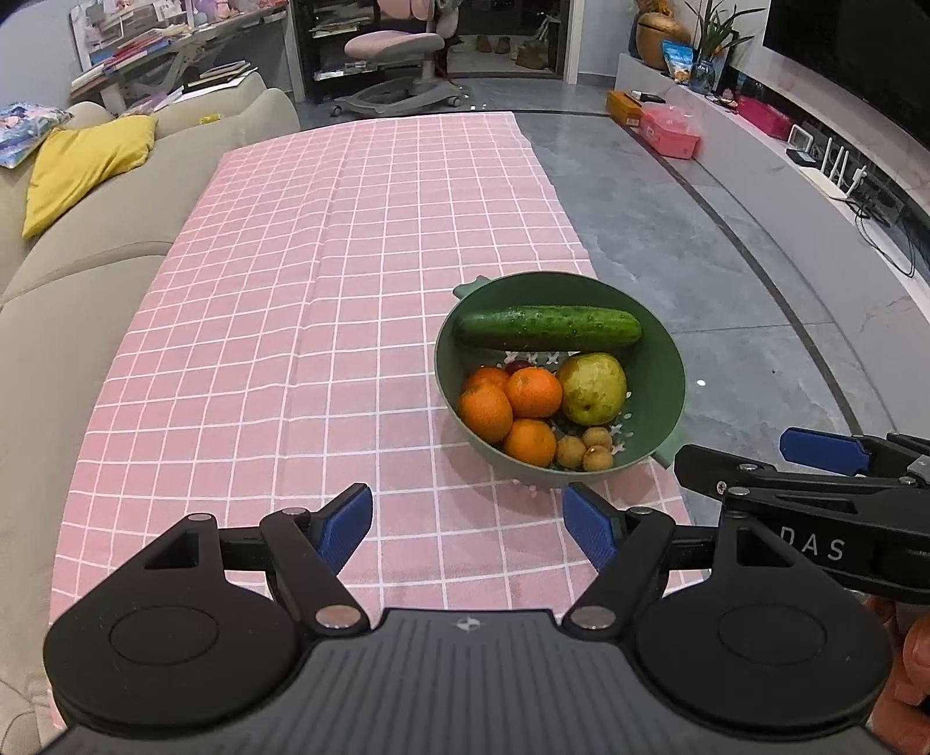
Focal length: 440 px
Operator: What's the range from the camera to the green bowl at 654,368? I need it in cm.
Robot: 35.3 cm
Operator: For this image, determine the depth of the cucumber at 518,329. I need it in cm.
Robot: 33.8 cm
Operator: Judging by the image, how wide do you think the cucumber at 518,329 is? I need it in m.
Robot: 0.037 m
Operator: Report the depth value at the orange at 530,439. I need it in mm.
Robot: 332 mm
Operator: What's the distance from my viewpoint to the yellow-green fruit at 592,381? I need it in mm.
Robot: 337 mm
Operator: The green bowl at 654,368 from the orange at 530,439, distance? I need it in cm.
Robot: 12.8 cm
